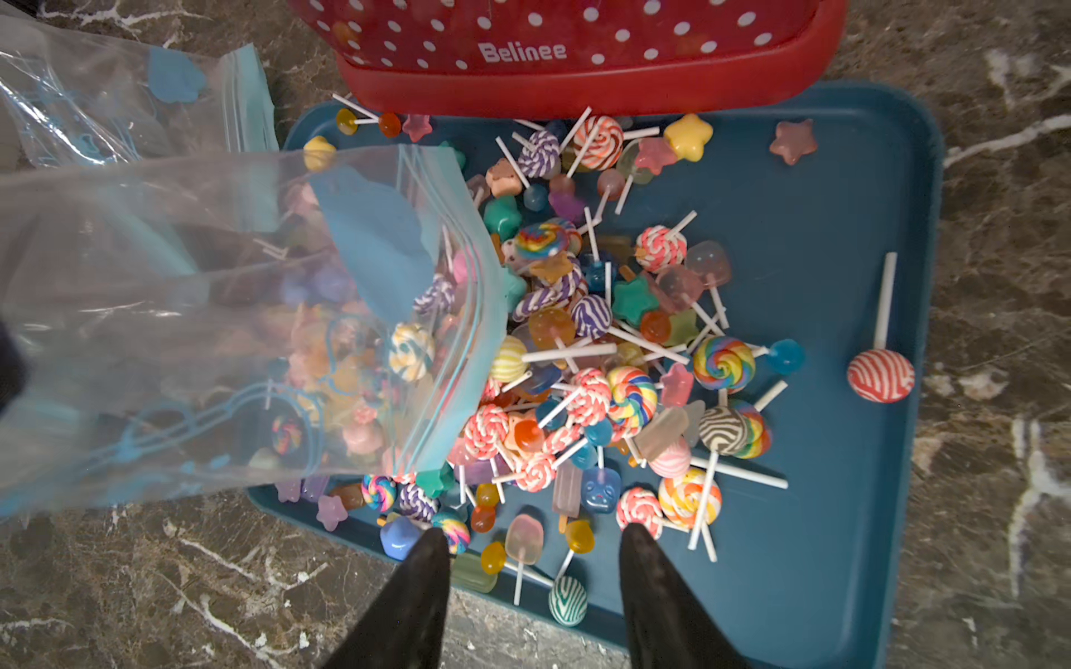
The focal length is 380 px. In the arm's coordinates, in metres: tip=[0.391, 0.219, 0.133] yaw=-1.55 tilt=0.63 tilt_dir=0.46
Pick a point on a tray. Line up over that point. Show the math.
Tray: pixel (840, 202)
Where the gripper would land: (593, 458)
Gap right in the image ≈ 0.117 m
Gap up in the image ≈ 0.118 m
Image right, in the arm's axes = (cos(yaw), sin(yaw)) = (cos(-1.55), sin(-1.55)) = (0.021, -1.000)
Image up, in the arm's axes = (-sin(yaw), cos(yaw)) = (1.000, 0.021)
Move = gap right × image right + gap up × image up = 0.117 × (0.021, -1.000) + 0.118 × (1.000, 0.021) = (0.120, -0.115) m
Target = tip + move = (0.391, 0.219) + (0.120, -0.115) = (0.511, 0.104) m
Distance to move = √(0.120² + (-0.115)²) = 0.166 m
Lined up already (within 0.02 m)? 0.166 ≥ 0.02, so no
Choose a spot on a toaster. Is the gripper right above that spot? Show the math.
Toaster: pixel (580, 35)
Where the gripper would land: (593, 458)
Gap right in the image ≈ 0.003 m
Gap up in the image ≈ 0.178 m
Image right, in the arm's axes = (cos(yaw), sin(yaw)) = (cos(-1.55), sin(-1.55)) = (0.021, -1.000)
Image up, in the arm's axes = (-sin(yaw), cos(yaw)) = (1.000, 0.021)
Move = gap right × image right + gap up × image up = 0.003 × (0.021, -1.000) + 0.178 × (1.000, 0.021) = (0.178, 0.001) m
Target = tip + move = (0.391, 0.219) + (0.178, 0.001) = (0.569, 0.220) m
Distance to move = √(0.178² + 0.001²) = 0.178 m
Lined up (within 0.02 m)? 0.178 ≥ 0.02, so no
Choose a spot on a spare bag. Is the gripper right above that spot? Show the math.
Spare bag: pixel (115, 98)
Where the gripper would land: (593, 458)
Gap right in the image ≈ -0.276 m
Gap up in the image ≈ 0.192 m
Image right, in the arm's axes = (cos(yaw), sin(yaw)) = (cos(-1.55), sin(-1.55)) = (0.021, -1.000)
Image up, in the arm's axes = (-sin(yaw), cos(yaw)) = (1.000, 0.021)
Move = gap right × image right + gap up × image up = -0.276 × (0.021, -1.000) + 0.192 × (1.000, 0.021) = (0.186, 0.280) m
Target = tip + move = (0.391, 0.219) + (0.186, 0.280) = (0.577, 0.499) m
Distance to move = √(0.186² + 0.280²) = 0.336 m
Lined up (within 0.02 m)? 0.336 ≥ 0.02, so no
